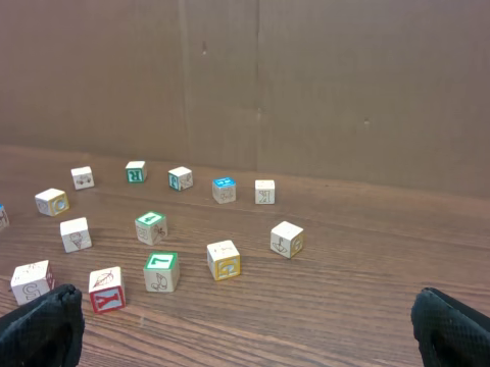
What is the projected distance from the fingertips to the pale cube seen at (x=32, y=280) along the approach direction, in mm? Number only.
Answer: 184
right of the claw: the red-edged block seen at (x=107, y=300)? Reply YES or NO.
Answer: NO
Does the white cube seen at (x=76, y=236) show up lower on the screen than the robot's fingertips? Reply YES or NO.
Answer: NO
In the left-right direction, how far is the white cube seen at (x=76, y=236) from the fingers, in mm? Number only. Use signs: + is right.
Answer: -225
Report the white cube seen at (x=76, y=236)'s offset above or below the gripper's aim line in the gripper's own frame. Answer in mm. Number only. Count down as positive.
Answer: 160
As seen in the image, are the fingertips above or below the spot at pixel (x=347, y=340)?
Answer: above
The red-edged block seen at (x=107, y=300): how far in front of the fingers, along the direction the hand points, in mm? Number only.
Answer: 172
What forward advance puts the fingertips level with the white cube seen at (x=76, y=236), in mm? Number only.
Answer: 271
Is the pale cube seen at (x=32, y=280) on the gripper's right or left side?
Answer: left
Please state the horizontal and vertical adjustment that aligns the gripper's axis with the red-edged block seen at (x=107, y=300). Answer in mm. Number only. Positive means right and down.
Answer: [-145, 168]
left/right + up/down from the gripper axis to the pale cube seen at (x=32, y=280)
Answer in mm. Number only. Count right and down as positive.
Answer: [-224, 155]
